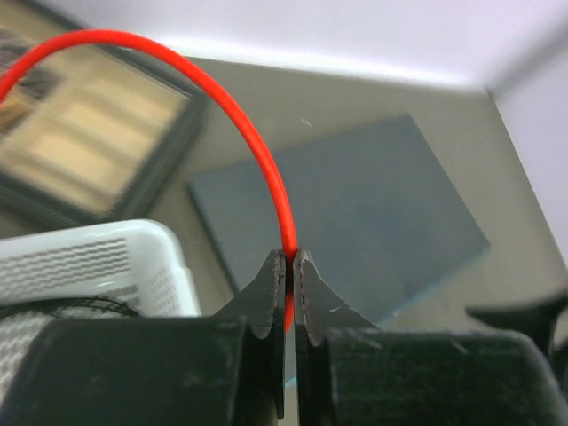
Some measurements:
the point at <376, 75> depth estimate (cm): 73.7
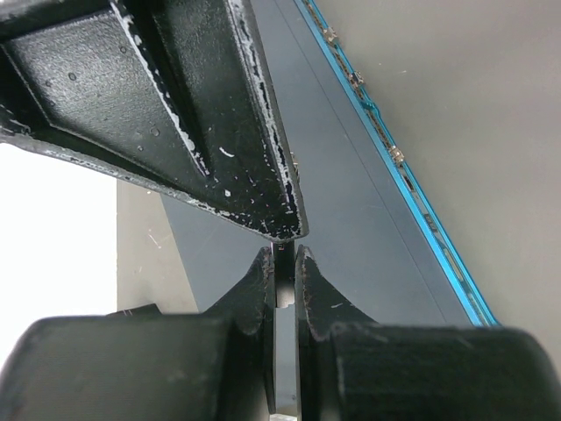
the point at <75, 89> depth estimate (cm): 8.1
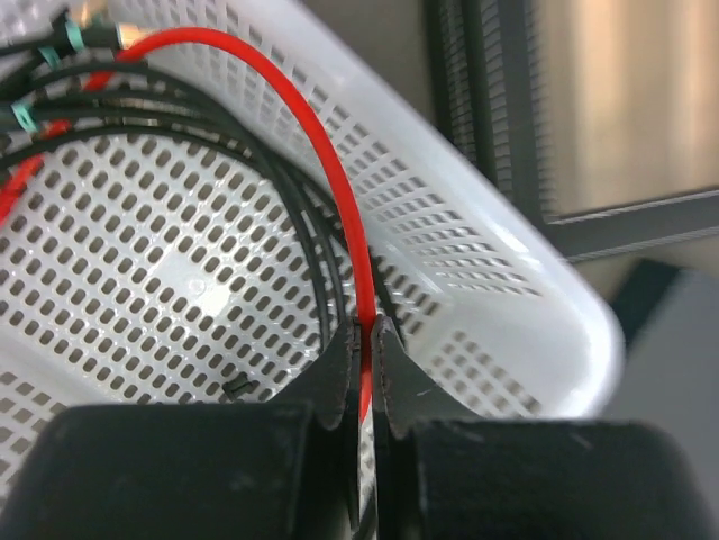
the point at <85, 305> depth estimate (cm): 25.6
